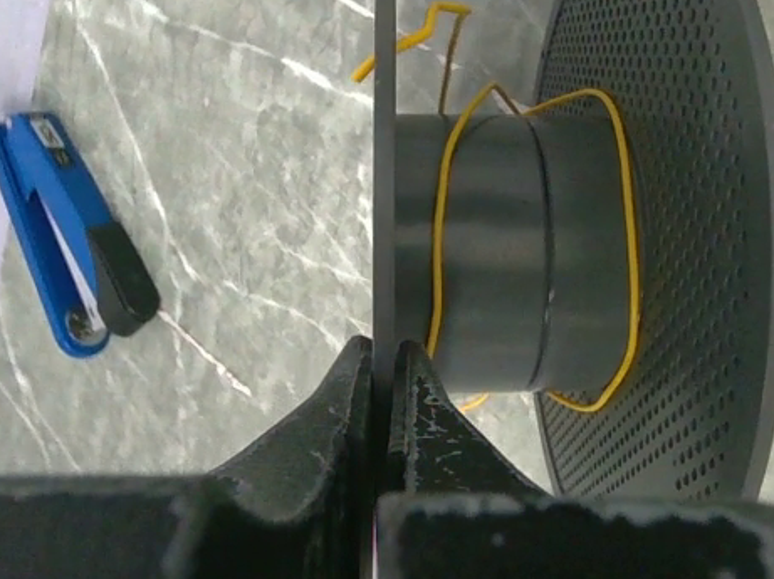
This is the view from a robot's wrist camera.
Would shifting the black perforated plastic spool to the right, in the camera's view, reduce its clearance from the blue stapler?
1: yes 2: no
2: no

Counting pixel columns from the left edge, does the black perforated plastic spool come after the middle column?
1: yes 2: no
1: yes

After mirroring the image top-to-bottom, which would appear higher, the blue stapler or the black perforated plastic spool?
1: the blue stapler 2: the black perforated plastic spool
1: the blue stapler

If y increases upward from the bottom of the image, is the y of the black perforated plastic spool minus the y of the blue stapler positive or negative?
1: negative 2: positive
2: positive

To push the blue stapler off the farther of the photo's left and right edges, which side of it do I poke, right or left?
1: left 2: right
1: left

